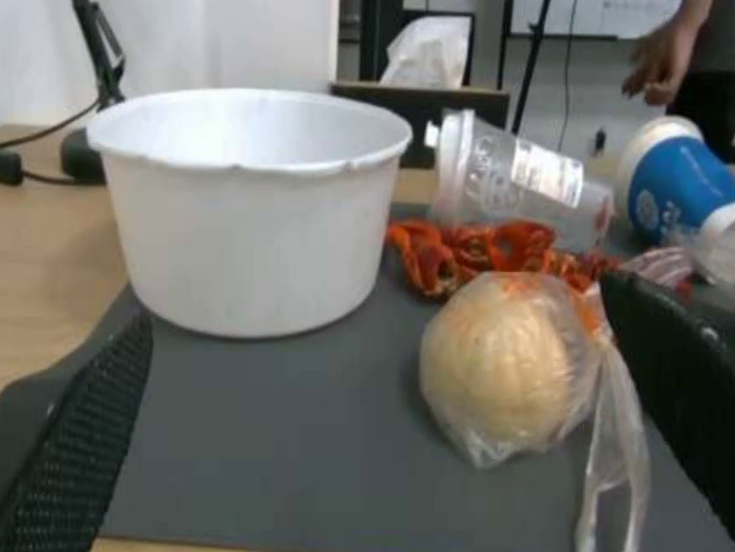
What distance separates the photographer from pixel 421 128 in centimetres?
69.8

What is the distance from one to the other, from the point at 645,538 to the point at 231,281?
0.229 m

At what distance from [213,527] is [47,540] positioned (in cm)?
16.1

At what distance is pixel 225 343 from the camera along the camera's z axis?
0.338m

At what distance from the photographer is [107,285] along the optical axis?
390mm

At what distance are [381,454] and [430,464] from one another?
24 mm

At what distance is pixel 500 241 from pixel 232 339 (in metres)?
0.223

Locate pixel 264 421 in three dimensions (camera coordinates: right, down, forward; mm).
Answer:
(-54, 58, 283)

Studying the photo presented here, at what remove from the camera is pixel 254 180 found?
293 mm

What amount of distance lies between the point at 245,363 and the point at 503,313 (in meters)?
0.149

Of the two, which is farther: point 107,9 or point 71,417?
point 107,9

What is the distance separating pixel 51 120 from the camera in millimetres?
764

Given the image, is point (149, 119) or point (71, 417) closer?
point (71, 417)

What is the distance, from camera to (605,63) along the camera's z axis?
2592 millimetres

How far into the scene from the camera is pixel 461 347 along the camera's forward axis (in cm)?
27.8

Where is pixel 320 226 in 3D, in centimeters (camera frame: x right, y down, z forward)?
(-2.9, -2.2, 32.2)

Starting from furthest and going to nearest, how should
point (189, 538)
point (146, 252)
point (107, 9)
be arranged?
point (107, 9) > point (146, 252) > point (189, 538)

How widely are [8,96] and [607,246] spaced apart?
80.2cm

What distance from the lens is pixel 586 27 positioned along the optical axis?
245.9 cm

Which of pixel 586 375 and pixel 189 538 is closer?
pixel 189 538

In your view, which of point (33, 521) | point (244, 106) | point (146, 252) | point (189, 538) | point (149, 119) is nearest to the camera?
point (33, 521)

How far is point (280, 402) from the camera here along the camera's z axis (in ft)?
0.971

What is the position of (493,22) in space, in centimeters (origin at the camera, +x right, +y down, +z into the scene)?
(57.0, -86.7, 251.7)
